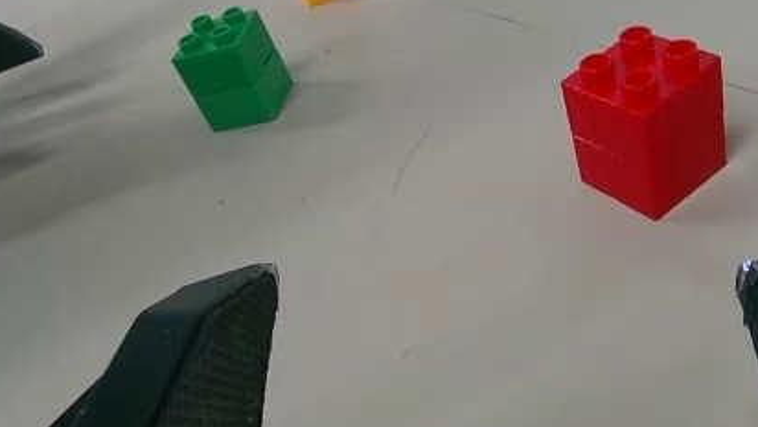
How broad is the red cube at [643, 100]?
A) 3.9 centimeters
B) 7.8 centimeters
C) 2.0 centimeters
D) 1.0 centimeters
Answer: A
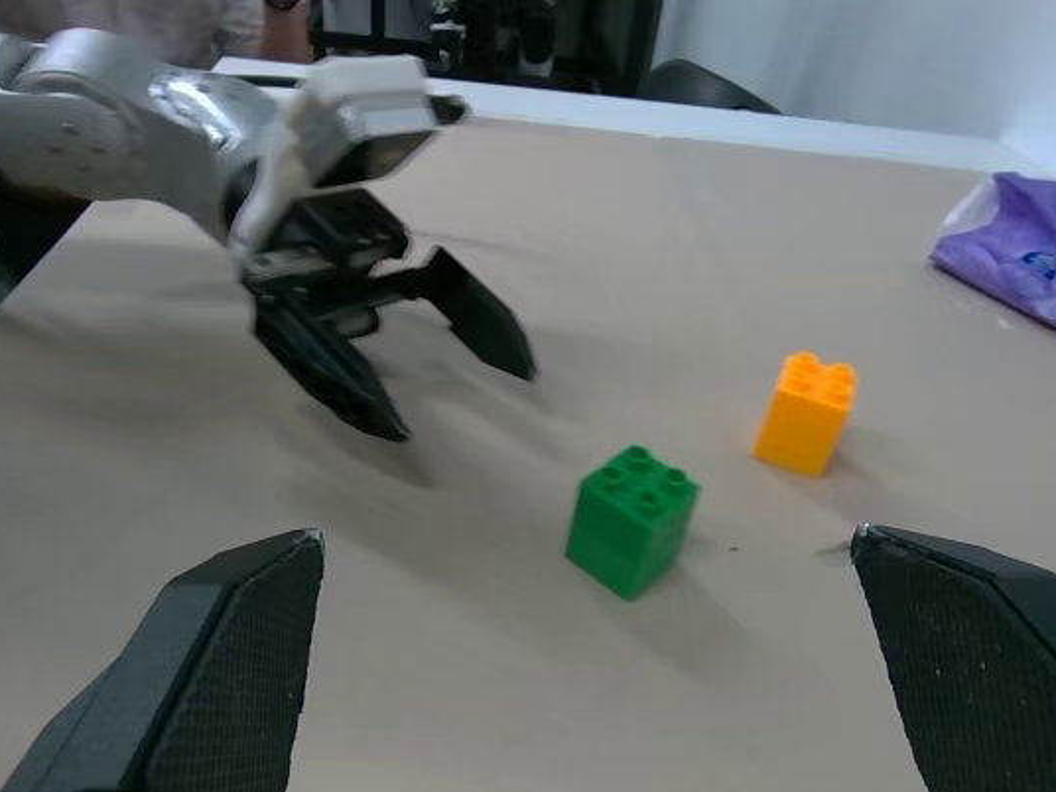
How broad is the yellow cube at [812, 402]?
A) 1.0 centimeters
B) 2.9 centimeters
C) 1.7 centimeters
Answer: B
